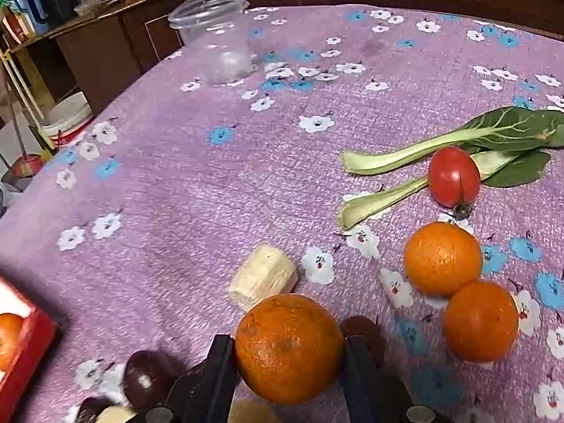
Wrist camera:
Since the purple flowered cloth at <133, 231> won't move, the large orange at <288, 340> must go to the left in the image to meet it.
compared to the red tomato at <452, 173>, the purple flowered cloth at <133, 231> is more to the left in this shot.
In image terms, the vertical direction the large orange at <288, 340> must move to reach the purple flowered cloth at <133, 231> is up.
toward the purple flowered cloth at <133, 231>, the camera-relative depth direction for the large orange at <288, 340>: farther
